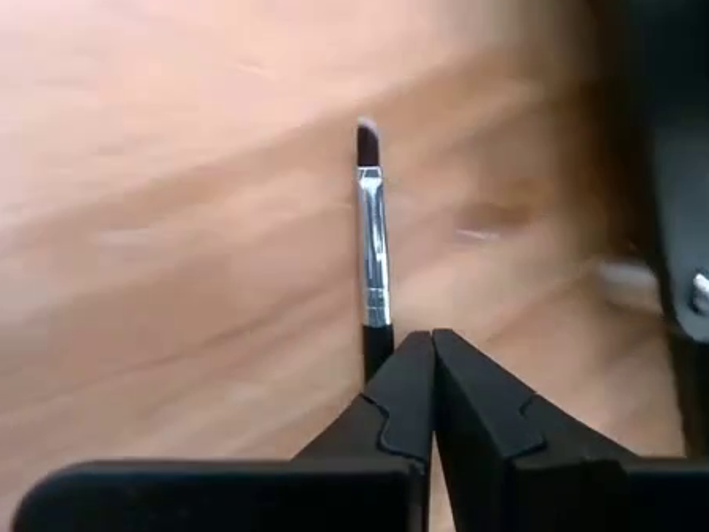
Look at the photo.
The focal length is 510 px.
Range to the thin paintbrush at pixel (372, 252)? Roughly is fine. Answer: 102 mm.
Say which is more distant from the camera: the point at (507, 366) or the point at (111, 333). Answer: The point at (507, 366).
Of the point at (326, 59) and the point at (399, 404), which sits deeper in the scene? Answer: The point at (326, 59).
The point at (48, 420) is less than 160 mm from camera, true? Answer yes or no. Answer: Yes.
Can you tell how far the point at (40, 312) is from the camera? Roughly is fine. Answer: 85 mm.
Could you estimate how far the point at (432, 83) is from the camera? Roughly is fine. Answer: 102 mm.
